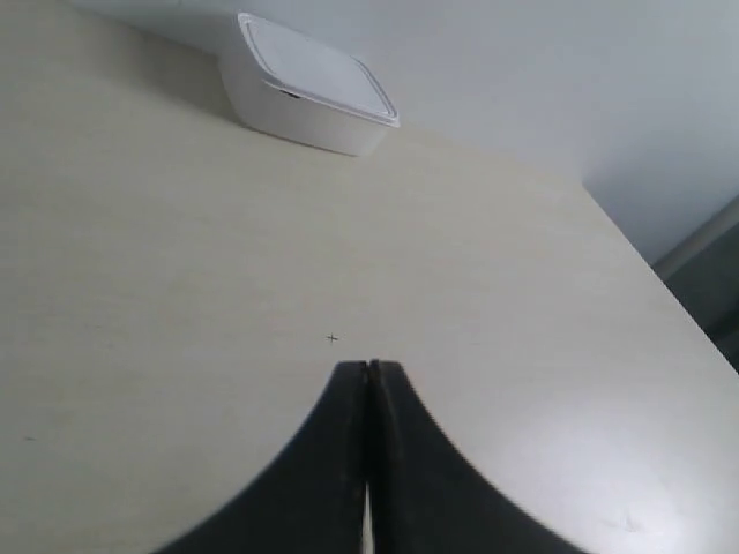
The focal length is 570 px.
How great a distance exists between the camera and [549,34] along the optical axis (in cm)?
76.4

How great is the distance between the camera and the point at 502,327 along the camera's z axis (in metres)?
0.577

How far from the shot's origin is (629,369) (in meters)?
0.662

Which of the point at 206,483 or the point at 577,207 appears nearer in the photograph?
the point at 206,483

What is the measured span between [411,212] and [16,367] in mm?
430

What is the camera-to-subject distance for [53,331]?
1.028 ft

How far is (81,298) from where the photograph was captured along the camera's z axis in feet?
1.106

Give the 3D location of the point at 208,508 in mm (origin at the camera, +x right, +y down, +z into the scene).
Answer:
(-82, 132, 294)

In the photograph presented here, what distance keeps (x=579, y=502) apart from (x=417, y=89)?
0.537m

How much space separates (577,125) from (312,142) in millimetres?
517

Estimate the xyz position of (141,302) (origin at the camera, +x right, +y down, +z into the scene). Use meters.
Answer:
(-0.142, 0.032, 0.358)

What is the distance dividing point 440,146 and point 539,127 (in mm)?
187

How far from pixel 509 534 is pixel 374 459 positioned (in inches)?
1.44

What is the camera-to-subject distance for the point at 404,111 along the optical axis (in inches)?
31.50

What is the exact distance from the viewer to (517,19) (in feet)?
2.398

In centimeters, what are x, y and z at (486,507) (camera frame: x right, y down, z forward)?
(1.4, 3.1, 6.8)

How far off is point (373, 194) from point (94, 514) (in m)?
0.423

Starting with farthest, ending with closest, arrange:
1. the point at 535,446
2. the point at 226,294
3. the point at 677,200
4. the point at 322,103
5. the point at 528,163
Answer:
the point at 677,200 > the point at 528,163 > the point at 322,103 > the point at 535,446 > the point at 226,294

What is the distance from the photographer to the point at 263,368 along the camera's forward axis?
37.4 centimetres

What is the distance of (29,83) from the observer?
1.445 feet

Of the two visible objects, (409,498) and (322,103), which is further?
(322,103)

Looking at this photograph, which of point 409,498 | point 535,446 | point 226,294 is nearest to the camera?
point 409,498

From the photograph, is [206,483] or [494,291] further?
[494,291]
